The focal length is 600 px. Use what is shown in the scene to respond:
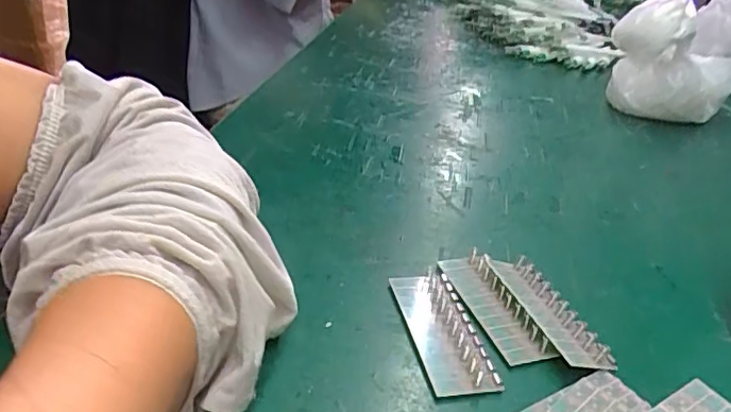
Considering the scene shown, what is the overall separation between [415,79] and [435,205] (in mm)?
267

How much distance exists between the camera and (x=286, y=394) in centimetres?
25.5

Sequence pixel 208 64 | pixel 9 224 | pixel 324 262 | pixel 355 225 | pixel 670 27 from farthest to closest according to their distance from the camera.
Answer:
pixel 208 64 → pixel 670 27 → pixel 355 225 → pixel 324 262 → pixel 9 224

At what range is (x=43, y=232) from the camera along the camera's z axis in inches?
8.33

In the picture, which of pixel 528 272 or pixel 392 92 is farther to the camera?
pixel 392 92

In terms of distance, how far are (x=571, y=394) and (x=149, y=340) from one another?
181mm

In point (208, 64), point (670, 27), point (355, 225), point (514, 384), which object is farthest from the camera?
point (208, 64)

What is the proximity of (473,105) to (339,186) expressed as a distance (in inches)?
9.22

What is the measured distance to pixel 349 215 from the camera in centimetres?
38.1

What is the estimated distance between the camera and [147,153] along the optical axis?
248 millimetres

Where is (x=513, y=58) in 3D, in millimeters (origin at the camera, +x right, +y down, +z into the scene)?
(185, -184, 756)

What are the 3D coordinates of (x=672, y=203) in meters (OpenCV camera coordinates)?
(0.237, -0.002, 0.467)

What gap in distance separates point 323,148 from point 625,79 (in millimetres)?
342

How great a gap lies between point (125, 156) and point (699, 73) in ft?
1.801

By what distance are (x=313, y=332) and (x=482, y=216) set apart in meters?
0.167

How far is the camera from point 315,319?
0.295m

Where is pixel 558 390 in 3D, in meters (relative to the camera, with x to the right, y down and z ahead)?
(0.086, 0.083, 0.271)

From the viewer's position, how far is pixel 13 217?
0.810 feet

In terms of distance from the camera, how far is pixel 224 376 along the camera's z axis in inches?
8.70

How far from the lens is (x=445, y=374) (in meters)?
0.275

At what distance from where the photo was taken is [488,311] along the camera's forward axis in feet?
1.028

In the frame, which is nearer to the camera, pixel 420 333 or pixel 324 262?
pixel 420 333
